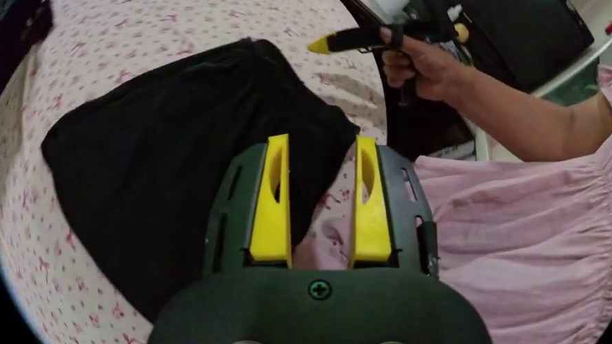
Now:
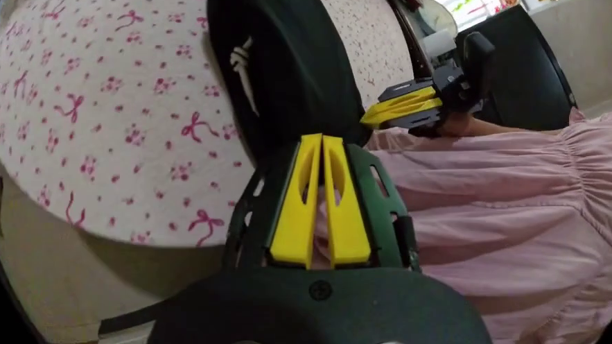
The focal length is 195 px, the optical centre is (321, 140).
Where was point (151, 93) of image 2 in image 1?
out of view
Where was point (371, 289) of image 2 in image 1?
on the gripper
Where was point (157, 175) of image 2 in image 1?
out of view
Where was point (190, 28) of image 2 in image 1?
[68, 254]
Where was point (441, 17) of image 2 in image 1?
out of view
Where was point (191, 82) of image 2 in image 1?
[102, 310]
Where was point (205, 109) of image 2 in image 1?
[124, 329]
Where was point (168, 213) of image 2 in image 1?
out of view
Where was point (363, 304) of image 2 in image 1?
on the gripper
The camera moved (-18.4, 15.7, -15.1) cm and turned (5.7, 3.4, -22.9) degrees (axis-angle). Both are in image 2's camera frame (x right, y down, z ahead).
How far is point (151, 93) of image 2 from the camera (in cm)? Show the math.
Match in image 1: out of view, so can't triangulate
Depth ≈ 15.5 cm
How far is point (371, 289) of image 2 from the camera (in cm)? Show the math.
Match in image 1: it moves with the camera, so can't triangulate
Depth ≈ 4.5 cm
